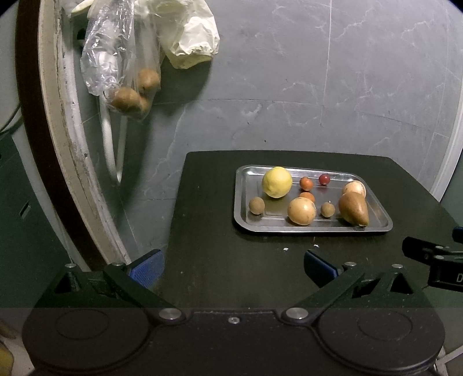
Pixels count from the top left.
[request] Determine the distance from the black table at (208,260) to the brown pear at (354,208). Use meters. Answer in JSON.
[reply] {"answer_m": 0.242}
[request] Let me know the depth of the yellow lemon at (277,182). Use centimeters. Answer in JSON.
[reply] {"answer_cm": 36.6}
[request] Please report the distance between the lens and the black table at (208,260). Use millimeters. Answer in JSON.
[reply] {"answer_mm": 283}
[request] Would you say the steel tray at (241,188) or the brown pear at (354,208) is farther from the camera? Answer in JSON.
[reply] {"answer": "steel tray"}
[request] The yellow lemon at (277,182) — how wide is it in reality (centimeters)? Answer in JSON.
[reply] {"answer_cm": 5.2}
